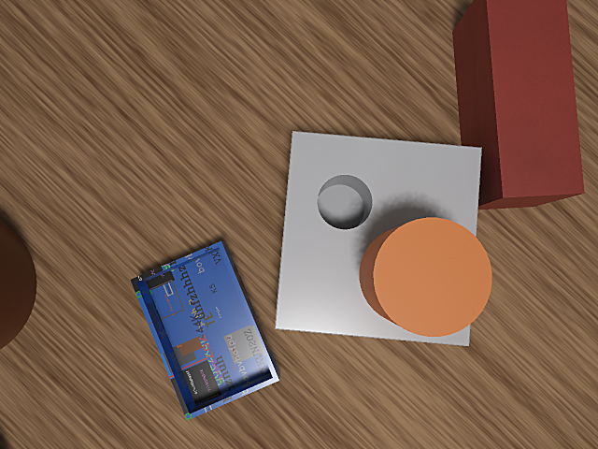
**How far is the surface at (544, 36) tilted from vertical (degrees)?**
90

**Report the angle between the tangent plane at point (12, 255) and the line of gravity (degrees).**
2

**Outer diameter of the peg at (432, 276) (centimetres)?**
4.7

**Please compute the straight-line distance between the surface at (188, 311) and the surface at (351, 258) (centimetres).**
10.3

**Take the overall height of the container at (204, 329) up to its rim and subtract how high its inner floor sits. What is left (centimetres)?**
2.0

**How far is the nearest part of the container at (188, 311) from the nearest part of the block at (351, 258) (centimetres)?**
1.0

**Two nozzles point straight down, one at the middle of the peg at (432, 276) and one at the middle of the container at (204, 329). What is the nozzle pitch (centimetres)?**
10.6

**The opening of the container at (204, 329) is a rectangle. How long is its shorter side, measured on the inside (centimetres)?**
4.7

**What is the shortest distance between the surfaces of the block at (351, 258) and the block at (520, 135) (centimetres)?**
0.5

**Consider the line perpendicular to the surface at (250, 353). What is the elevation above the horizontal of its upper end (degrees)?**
90

